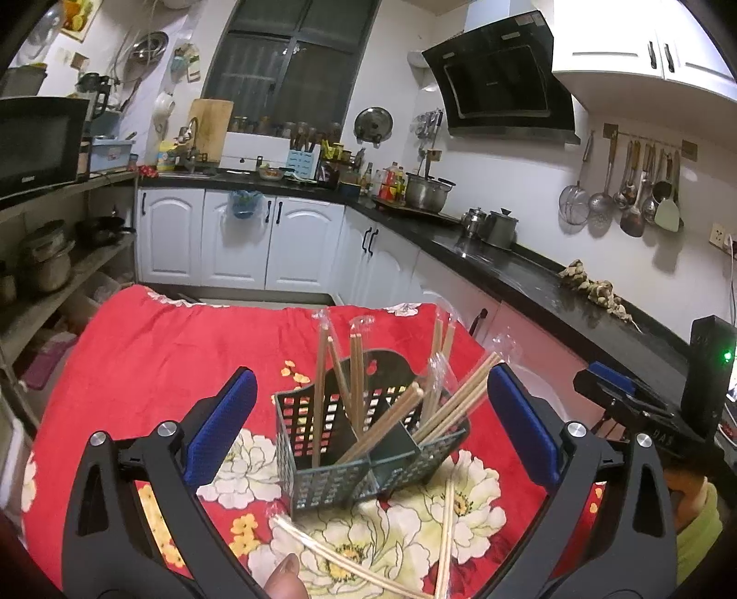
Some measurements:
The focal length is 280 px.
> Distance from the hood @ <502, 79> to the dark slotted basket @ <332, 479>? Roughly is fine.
58 inches
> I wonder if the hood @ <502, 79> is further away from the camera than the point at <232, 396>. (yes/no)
Yes
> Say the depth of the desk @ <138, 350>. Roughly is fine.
13 inches
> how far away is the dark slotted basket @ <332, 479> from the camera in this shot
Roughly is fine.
8 inches
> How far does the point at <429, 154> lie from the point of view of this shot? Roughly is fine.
71 inches
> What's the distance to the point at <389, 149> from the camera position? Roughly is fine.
80 inches
